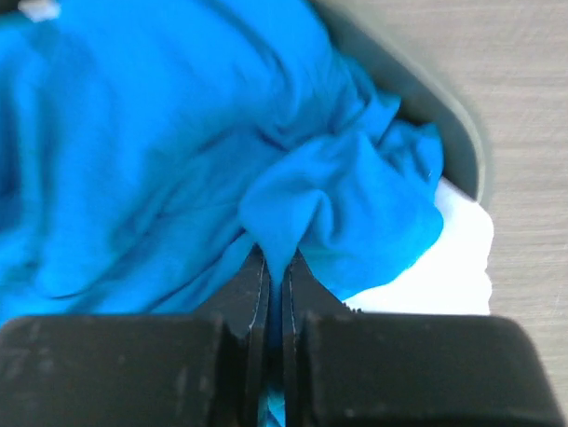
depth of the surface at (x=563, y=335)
278mm
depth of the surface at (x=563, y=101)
233mm
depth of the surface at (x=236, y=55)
152mm
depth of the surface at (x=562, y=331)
277mm
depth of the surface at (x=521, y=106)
233mm
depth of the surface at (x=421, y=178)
187mm
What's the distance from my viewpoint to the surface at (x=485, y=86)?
230mm
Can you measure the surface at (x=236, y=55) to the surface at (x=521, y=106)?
192mm
